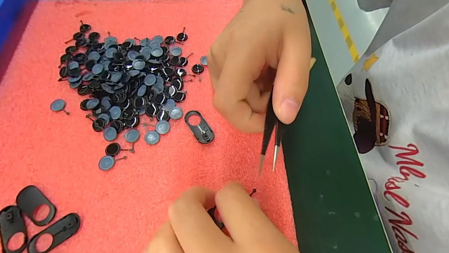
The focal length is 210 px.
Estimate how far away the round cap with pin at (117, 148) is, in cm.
15.6
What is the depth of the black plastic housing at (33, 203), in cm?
13.8
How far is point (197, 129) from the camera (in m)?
0.16
